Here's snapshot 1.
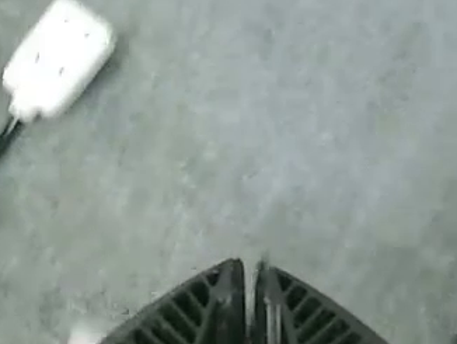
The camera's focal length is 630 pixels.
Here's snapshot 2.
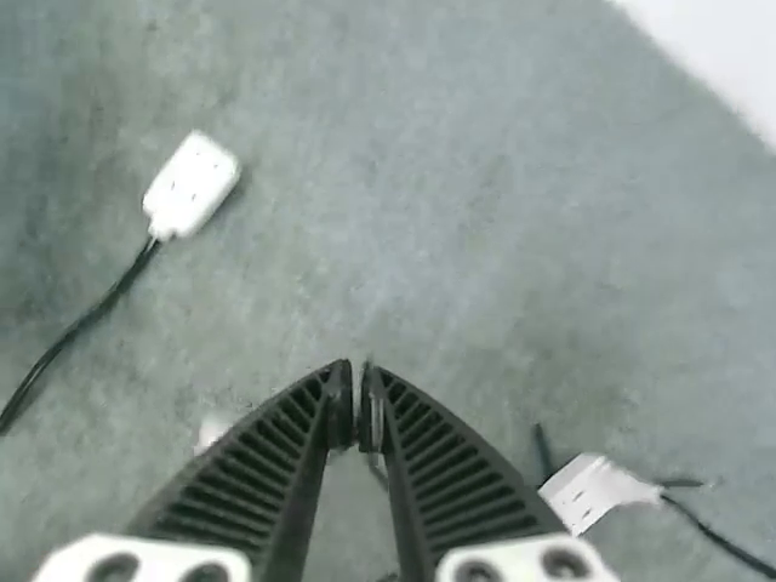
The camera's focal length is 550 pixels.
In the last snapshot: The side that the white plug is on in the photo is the left.
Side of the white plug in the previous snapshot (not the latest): left.
